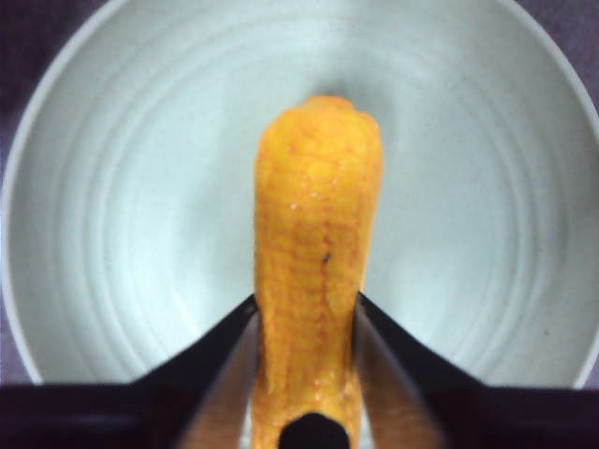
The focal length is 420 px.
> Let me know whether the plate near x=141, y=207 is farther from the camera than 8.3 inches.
nope
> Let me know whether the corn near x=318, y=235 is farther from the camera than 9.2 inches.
nope
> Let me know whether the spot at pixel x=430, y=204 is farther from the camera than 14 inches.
nope
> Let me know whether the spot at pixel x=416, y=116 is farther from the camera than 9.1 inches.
nope
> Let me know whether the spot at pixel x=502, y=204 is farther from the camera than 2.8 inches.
yep
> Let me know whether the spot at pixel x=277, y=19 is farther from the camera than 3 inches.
yep
